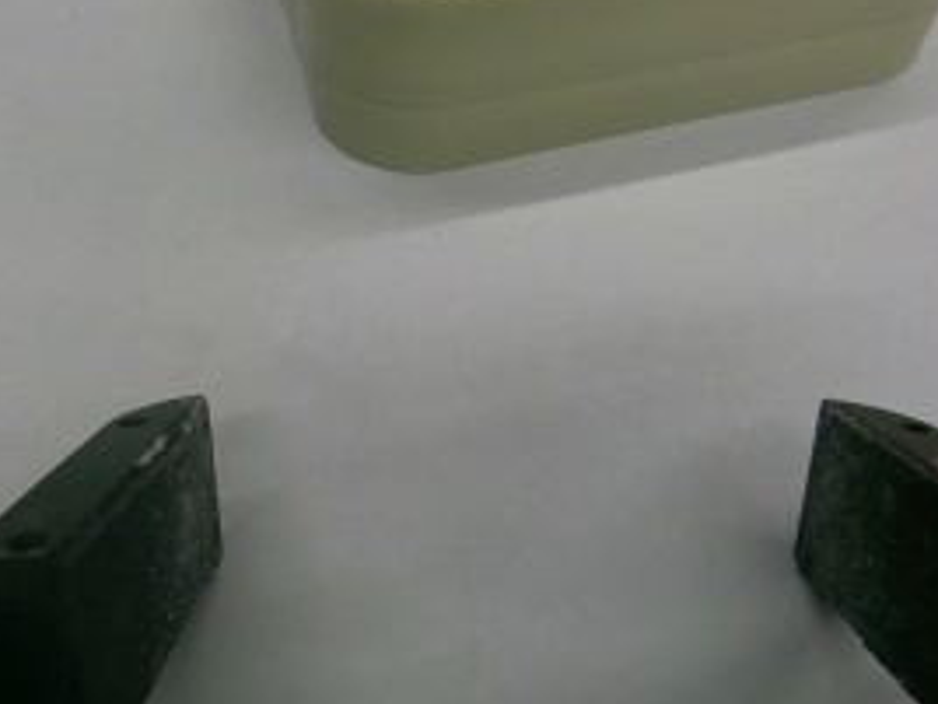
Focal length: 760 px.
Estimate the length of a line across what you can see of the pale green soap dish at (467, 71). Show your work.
True size: about 11.1 cm
Opposite edges: (309, 75), (894, 75)
Apparent size = 894 - 309 = 585 px
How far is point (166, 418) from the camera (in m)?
0.083
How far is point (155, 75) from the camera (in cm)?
14.7
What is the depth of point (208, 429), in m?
0.090
